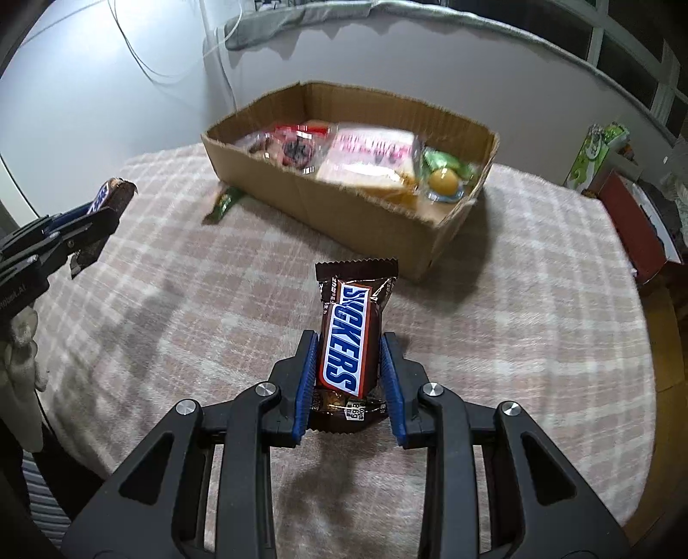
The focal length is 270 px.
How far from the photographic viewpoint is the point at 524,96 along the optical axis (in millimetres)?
453

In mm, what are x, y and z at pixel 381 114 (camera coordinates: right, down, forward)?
(42, -182, 265)

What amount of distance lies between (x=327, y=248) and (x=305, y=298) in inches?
1.79

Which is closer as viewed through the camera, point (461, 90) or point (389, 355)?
point (389, 355)

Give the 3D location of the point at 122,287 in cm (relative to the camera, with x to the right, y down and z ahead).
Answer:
(-22.0, 1.5, 19.3)

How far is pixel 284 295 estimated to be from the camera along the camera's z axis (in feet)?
0.606

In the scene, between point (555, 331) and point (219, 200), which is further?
point (219, 200)

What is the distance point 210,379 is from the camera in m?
0.149

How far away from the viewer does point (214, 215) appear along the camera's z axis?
233 millimetres

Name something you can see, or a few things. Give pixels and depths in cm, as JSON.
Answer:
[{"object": "open cardboard box", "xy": [366, 215], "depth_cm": 15.6}, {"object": "small green snack wrapper", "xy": [226, 204], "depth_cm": 23.9}]

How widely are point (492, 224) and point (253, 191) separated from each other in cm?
22.4

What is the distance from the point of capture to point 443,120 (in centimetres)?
22.8

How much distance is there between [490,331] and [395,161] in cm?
14.8

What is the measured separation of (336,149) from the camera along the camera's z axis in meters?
0.205

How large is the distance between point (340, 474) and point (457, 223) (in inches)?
6.62

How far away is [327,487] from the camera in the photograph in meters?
0.112

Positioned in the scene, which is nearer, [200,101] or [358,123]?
[358,123]

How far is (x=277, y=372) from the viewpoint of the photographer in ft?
0.289
